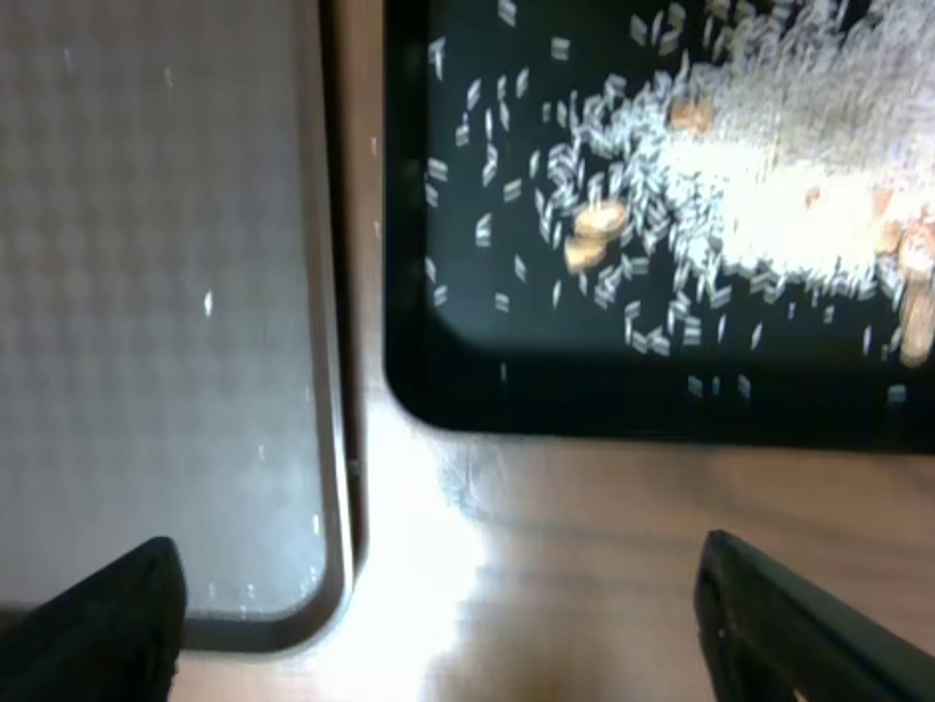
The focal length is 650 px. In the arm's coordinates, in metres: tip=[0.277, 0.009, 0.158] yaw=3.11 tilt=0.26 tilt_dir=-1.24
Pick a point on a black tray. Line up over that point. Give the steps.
Black tray: at (534, 368)
Where the gripper would land: (470, 367)
Error right in the picture ≈ 0.026 m
Error up in the picture ≈ 0.000 m
Picture right, in the arm's axes = (cos(yaw), sin(yaw)) = (cos(3.11), sin(3.11)) = (-1.000, 0.032)
Picture up, in the arm's axes = (-sin(yaw), cos(yaw)) = (-0.032, -1.000)
Move = error right · picture right + error up · picture up = 0.026 · (-1.000, 0.032) + 0.000 · (-0.032, -1.000) = (-0.026, 0.001) m
New position = tip + move = (0.277, 0.009) + (-0.026, 0.001) = (0.251, 0.010) m
Length of the move = √((-0.026)² + 0.001²) = 0.026 m
Lined up to begin with (within 0.02 m)? 0.026 ≥ 0.02, so no
